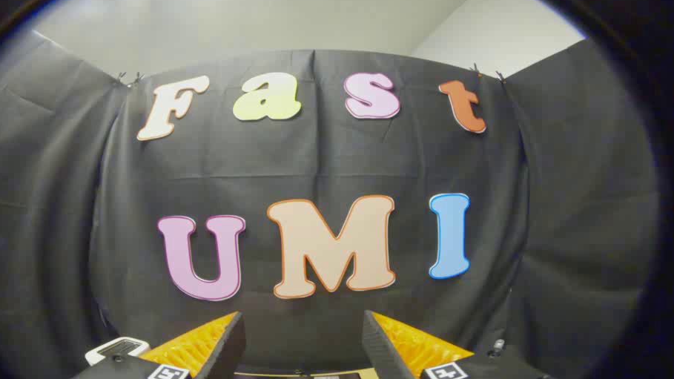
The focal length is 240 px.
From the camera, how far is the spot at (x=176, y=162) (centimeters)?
66 cm
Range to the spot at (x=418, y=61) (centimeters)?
91 cm
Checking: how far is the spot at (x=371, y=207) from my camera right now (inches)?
28 in
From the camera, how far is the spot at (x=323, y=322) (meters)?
0.62 m
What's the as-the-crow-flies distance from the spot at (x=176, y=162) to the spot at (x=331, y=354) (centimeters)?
87 cm
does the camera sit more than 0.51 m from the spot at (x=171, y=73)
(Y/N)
Y
